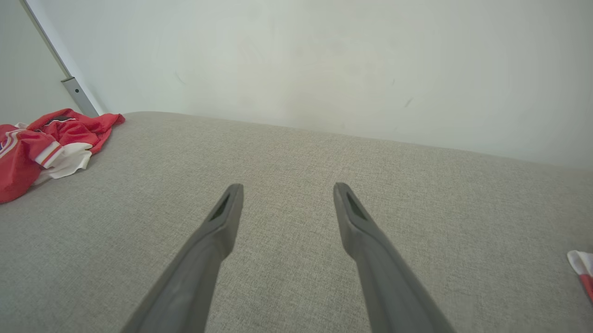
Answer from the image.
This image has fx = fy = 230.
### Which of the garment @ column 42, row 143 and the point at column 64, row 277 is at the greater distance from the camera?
The garment @ column 42, row 143

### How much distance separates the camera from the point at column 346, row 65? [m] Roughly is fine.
0.41 m

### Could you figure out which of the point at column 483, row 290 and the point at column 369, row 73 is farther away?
The point at column 369, row 73

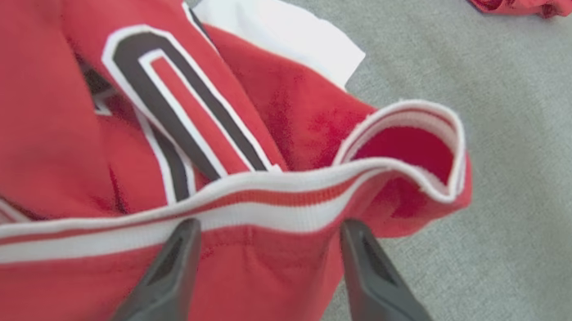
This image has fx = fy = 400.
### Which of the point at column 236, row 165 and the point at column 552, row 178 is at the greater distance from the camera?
The point at column 552, row 178

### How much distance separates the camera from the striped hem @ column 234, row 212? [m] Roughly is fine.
0.10 m

